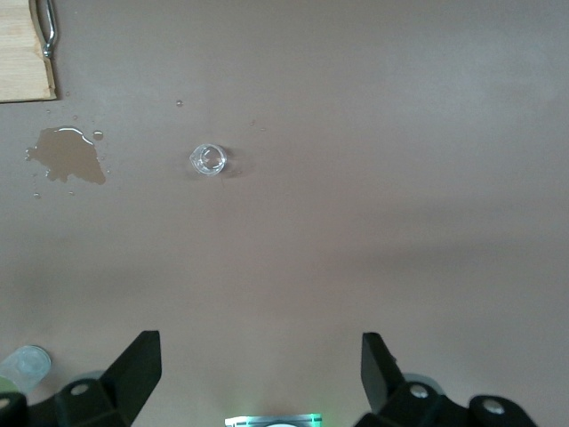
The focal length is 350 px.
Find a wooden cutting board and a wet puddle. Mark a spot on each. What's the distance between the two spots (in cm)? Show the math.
Wooden cutting board: at (22, 53), depth ≈ 51.8 cm
Wet puddle: at (68, 156), depth ≈ 57.2 cm
Difference in the image plane ≈ 15.0 cm
Depth difference = 57.2 − 51.8 = 5.4 cm
Straight-line distance = √(difference in the image plane² + depth difference²) = √(15.0² + 5.4²) = 15.9 cm
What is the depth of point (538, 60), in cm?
55.3
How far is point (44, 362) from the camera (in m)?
0.646
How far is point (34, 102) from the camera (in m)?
0.551
